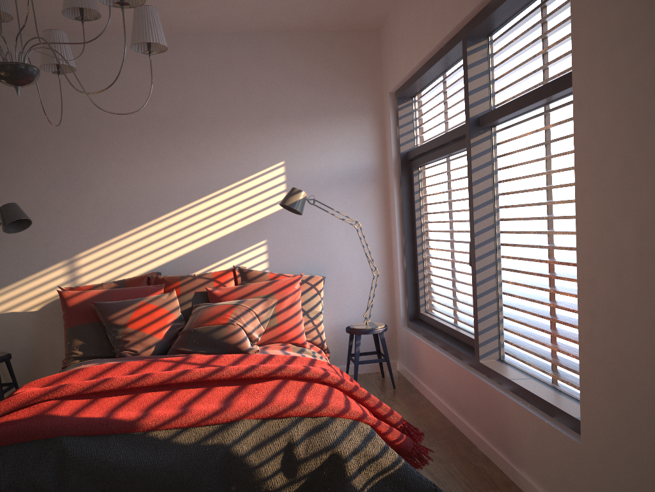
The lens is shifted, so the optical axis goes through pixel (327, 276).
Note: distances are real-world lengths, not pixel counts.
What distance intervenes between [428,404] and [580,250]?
219 cm

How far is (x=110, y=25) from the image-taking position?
4.28m

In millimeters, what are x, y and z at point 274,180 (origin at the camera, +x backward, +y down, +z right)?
(-4732, -803, -441)

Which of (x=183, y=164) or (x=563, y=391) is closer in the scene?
(x=563, y=391)

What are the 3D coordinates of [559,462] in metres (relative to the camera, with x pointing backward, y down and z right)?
(-2.36, 0.77, 0.97)

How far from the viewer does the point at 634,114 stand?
175 centimetres

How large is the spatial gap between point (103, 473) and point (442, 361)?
222 cm

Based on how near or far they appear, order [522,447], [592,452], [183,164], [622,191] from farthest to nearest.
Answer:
[183,164]
[522,447]
[592,452]
[622,191]

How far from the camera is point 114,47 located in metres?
4.48

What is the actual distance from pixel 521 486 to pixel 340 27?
371cm

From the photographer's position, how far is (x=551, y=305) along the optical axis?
8.74ft

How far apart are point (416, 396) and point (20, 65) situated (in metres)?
3.24

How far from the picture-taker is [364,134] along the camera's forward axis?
189 inches

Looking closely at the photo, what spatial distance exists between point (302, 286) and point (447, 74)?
1888 mm

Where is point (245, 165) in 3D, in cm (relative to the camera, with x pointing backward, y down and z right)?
(-469, -92, -68)

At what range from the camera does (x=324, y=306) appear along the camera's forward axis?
4.88 meters

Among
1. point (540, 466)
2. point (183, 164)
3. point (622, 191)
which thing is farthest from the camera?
point (183, 164)

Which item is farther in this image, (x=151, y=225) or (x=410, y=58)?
(x=151, y=225)

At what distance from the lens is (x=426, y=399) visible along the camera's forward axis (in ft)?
13.6

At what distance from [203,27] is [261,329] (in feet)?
7.95

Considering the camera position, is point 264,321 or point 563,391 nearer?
point 563,391

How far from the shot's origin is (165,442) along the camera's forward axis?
2.53 metres

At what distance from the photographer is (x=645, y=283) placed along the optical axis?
1.76 m
